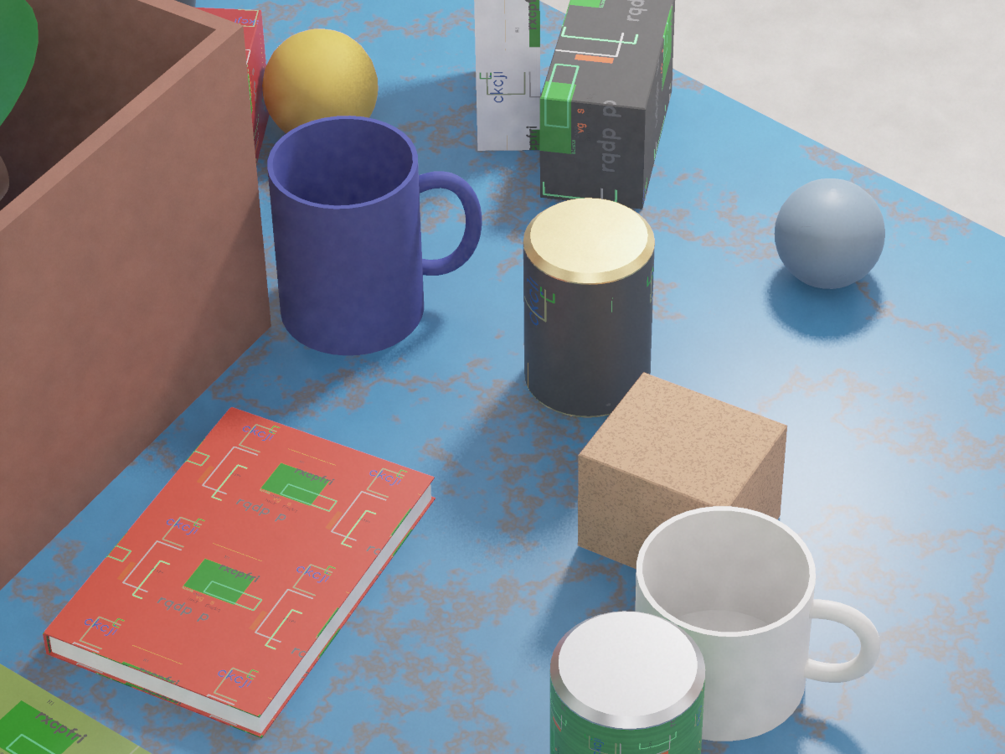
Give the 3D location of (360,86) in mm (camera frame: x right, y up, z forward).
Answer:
(-90, 185, 1729)

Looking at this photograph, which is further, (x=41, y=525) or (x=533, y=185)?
(x=533, y=185)

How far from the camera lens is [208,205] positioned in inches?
60.08

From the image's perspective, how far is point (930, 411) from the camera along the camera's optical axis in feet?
5.17

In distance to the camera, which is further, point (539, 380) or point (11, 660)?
point (539, 380)

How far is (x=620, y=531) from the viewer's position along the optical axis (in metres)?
1.47

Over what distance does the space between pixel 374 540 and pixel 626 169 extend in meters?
0.34

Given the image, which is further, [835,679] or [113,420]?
[113,420]

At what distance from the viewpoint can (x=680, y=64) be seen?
3.17m

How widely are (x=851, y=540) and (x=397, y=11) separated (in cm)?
57.6

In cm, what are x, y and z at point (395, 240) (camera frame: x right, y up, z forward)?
(-6.2, 7.9, 157.4)

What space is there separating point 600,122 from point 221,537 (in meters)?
0.38

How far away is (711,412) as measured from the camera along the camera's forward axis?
4.837ft

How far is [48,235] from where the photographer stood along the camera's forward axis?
140.0 cm

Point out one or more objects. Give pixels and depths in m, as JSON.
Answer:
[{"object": "mug", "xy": [742, 592], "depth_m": 1.446}, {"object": "book", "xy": [241, 570], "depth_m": 1.466}]

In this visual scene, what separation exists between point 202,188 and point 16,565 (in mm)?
232

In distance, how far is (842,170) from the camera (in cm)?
174.3

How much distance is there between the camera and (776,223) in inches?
64.61
